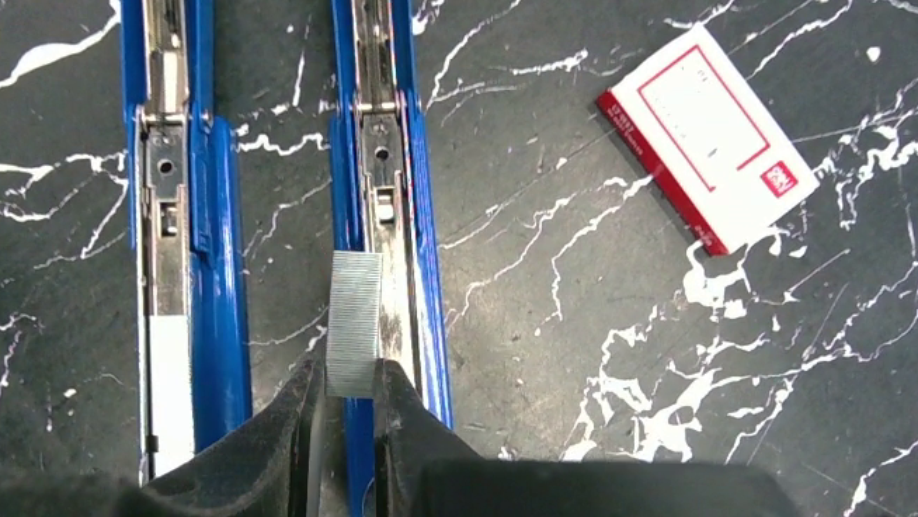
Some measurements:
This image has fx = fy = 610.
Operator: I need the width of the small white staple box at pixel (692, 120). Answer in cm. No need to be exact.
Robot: It's about 4 cm across.
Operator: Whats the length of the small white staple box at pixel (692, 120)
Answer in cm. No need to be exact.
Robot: I'd guess 7 cm.
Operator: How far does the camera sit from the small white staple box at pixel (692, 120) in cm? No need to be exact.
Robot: Depth: 20 cm.
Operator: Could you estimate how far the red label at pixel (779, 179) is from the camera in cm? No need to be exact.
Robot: Around 20 cm.
